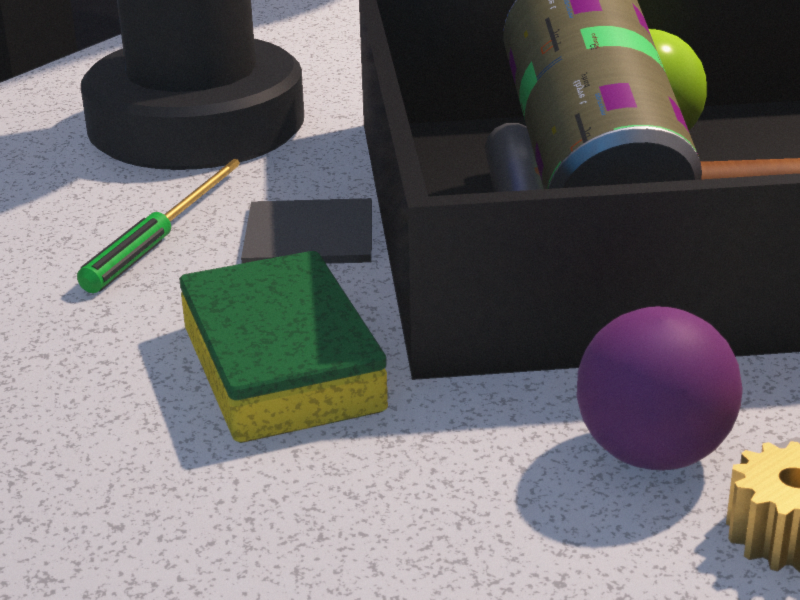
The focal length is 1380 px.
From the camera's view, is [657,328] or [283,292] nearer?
[657,328]

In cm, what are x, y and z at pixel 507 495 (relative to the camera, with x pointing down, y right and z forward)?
(6.7, 3.7, 47.7)

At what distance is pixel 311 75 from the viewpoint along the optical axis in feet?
2.744

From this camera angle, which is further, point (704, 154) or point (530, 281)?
point (704, 154)

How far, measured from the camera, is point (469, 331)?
0.534m

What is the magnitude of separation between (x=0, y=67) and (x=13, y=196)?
1566mm

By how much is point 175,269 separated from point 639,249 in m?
0.218

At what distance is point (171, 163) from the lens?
28.13 inches

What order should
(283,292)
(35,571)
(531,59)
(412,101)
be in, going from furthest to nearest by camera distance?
(412,101) → (531,59) → (283,292) → (35,571)

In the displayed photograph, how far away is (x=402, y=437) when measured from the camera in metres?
0.509

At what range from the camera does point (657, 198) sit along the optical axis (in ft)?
1.682

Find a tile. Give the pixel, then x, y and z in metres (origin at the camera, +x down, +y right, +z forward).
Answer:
(310, 230), at (-0.033, -0.042, 0.647)

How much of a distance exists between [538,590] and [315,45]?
52.4 centimetres

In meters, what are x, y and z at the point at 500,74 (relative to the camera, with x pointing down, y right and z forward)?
(-0.122, 0.055, 0.751)

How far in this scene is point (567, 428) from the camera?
51.1cm

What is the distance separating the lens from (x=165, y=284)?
0.614 metres

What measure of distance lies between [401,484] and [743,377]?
14.8 cm

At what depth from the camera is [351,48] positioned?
2.876 feet

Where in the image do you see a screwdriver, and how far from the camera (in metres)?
(139, 240), 0.628 metres
